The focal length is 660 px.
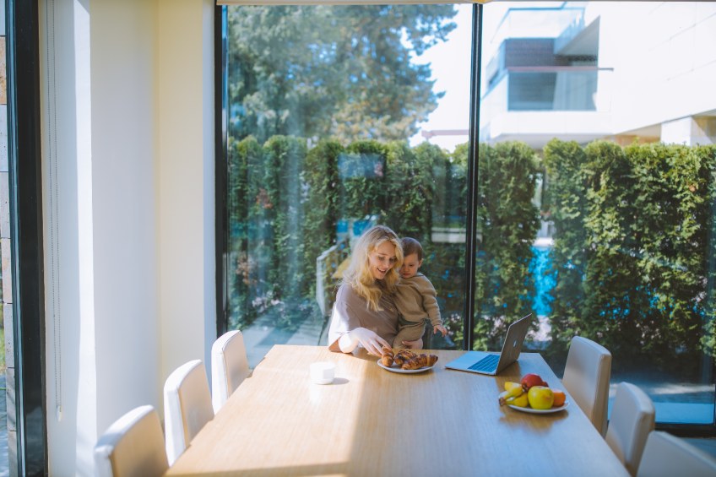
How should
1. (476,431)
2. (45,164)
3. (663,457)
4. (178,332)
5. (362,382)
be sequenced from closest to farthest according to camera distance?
(663,457) < (476,431) < (362,382) < (45,164) < (178,332)

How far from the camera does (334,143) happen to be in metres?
4.43

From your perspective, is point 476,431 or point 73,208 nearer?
point 476,431

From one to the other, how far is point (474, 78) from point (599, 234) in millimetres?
1327

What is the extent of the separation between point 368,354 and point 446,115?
1.88 meters

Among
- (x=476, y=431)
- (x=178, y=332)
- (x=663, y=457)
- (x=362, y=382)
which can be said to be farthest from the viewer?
(x=178, y=332)

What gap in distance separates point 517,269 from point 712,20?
2.04 meters

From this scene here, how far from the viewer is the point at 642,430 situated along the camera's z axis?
2.07 meters

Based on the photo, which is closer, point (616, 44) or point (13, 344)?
point (13, 344)

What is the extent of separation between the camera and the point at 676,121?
4.36m

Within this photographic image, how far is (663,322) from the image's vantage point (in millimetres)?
4414

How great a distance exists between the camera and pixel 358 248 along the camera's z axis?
3473 millimetres

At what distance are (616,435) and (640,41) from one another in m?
3.02

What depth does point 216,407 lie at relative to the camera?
286 centimetres

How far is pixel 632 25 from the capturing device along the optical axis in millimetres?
4348

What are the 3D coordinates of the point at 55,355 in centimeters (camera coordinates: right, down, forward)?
(-152, 59, 332)

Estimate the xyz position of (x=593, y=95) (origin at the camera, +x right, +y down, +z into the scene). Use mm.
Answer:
(1557, -941, 4359)

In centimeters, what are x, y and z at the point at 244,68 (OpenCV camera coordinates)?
(-76, -114, 443)

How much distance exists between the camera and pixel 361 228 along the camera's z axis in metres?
4.45

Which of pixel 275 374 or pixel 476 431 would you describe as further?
pixel 275 374

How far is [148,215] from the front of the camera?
3980mm

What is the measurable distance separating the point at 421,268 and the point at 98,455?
2.97 metres

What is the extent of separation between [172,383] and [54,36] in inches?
77.8
